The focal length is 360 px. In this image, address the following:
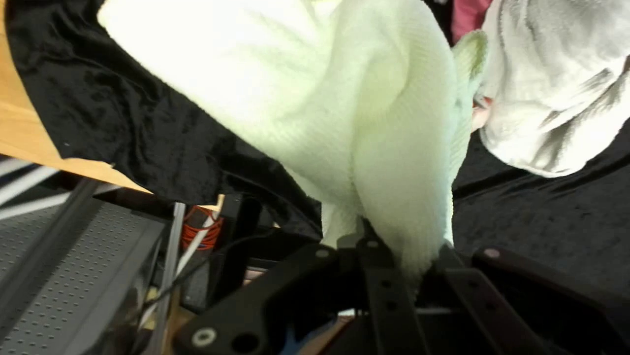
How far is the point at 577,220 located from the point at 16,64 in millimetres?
745

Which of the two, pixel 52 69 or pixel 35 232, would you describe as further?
pixel 35 232

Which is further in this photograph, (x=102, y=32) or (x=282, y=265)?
(x=102, y=32)

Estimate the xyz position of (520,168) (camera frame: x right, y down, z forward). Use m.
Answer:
(0.272, -0.014, 0.481)

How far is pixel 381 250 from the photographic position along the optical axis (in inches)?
4.95

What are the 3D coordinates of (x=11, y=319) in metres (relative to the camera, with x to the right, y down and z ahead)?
(-0.690, 0.316, 0.816)

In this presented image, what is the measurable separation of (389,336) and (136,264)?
1.243m

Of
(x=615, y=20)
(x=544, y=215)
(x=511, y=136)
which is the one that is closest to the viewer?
(x=615, y=20)

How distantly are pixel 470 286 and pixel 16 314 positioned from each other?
107.6cm

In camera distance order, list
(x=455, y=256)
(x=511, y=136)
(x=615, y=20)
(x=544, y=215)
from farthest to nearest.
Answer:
(x=544, y=215) → (x=511, y=136) → (x=615, y=20) → (x=455, y=256)

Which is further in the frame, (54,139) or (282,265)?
(54,139)

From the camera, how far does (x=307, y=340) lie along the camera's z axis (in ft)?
0.399

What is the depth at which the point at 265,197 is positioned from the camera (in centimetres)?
45.4

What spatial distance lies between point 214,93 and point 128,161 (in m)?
0.363

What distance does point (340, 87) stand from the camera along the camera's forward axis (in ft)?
0.449

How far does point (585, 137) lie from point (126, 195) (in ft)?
4.543

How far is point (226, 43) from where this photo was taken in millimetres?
142

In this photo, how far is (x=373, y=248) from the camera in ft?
0.410

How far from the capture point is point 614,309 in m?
0.094

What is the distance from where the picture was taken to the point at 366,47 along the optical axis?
0.451ft

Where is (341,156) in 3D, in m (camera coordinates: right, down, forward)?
(0.009, -0.009, 0.136)

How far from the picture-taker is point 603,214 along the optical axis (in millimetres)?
523

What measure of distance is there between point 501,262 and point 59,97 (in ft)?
1.585
